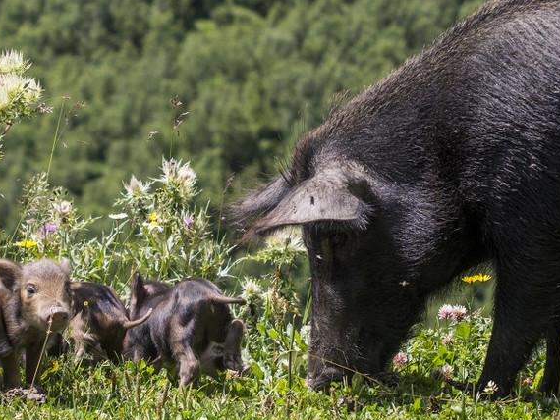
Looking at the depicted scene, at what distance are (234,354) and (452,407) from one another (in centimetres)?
138

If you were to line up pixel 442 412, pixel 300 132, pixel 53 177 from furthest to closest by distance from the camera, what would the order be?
1. pixel 53 177
2. pixel 300 132
3. pixel 442 412

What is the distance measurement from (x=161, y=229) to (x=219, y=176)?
2100 inches

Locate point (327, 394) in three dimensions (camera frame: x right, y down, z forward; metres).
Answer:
(0.22, 0.86, 6.90)

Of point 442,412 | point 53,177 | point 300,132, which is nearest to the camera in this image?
point 442,412

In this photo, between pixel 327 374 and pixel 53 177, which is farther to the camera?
pixel 53 177

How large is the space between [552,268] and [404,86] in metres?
1.16

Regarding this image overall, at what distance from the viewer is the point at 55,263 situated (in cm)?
676

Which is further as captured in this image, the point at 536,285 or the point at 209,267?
the point at 209,267

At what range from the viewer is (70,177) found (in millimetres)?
69824

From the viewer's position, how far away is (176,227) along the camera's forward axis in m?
8.64

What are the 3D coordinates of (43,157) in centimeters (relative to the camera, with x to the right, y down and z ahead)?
(-1036, -229, 6374)

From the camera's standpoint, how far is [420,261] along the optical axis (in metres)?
6.97

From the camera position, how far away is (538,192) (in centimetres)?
655

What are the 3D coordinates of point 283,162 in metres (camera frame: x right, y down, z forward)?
(0.02, -0.25, 7.72)

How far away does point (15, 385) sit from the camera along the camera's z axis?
6637mm

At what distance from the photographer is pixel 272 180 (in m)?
7.66

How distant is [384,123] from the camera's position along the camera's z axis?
23.2ft

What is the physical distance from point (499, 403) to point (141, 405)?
1528 mm

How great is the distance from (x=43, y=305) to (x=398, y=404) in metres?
1.67

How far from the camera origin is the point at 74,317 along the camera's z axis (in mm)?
7270

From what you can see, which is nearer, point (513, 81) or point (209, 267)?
point (513, 81)

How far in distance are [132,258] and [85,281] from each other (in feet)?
2.47
